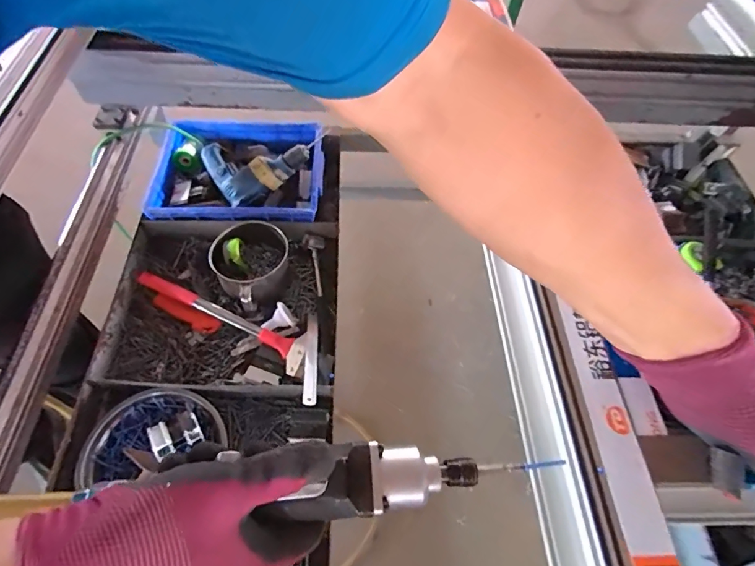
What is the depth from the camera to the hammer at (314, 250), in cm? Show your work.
Edge pixels: (317, 236), (317, 296)
True size across the view ≈ 12.4 cm
Size in pixels = 296 − 236 = 60 px
Focal length ≈ 430 px
Depth = focal length × true size ÷ size in pixels = 430 × 12.4 ÷ 60 = 88.9 cm
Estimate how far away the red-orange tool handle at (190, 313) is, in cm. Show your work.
Edge pixels: (153, 299), (217, 330)
True size across the view ≈ 13.4 cm
Size in pixels = √((217 − 153)² + (330 − 299)²) = 71 px
Depth = focal length × true size ÷ size in pixels = 430 × 13.4 ÷ 71 = 81.2 cm
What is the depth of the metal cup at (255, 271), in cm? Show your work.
Edge pixels: (248, 220), (248, 312)
True size across the view ≈ 17.6 cm
Size in pixels = 312 − 220 = 92 px
Depth = focal length × true size ÷ size in pixels = 430 × 17.6 ÷ 92 = 82.3 cm
